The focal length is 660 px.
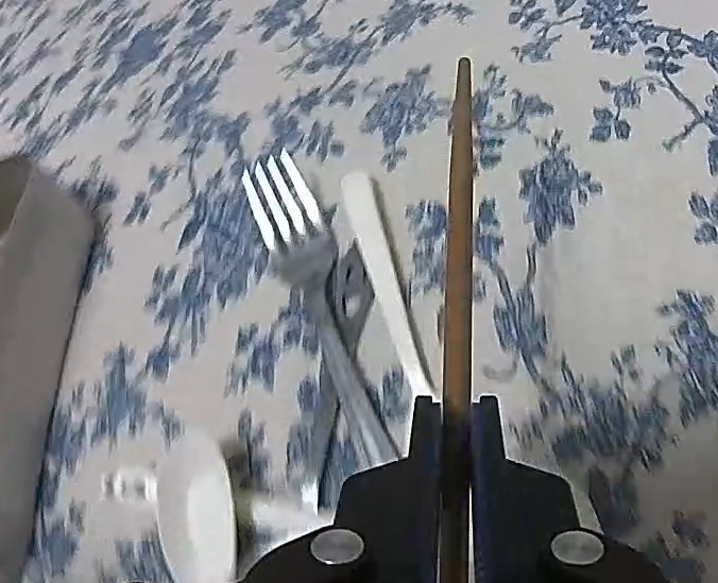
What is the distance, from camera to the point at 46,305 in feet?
0.944

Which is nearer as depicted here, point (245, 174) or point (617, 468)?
point (617, 468)

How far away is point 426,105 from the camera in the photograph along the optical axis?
28.1 centimetres

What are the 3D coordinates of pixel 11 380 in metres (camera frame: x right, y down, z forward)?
(-0.155, 0.040, 0.259)

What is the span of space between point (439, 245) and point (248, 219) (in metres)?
0.093

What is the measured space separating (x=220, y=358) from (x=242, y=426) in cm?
3.2

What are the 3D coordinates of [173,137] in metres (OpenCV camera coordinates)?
(-0.103, -0.083, 0.343)

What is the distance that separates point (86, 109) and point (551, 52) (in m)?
0.305

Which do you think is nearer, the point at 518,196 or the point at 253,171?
the point at 518,196

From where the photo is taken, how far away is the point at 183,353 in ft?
0.871

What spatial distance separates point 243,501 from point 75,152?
10.45 inches

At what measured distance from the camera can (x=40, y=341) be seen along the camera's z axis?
0.281 metres

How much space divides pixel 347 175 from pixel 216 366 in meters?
0.097

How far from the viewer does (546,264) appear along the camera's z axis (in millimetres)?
221

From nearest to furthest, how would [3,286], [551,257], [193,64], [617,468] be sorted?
[617,468] < [551,257] < [3,286] < [193,64]

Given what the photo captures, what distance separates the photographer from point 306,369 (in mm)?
239

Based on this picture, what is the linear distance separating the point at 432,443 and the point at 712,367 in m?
0.121

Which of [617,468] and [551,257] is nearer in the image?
[617,468]

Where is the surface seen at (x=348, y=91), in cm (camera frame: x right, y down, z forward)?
(-0.6, -9.5, 30.5)

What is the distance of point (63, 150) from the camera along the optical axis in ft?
1.281

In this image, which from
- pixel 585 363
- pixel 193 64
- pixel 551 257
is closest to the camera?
pixel 585 363

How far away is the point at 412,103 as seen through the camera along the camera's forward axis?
28.5 cm

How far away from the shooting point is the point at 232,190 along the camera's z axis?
303 millimetres
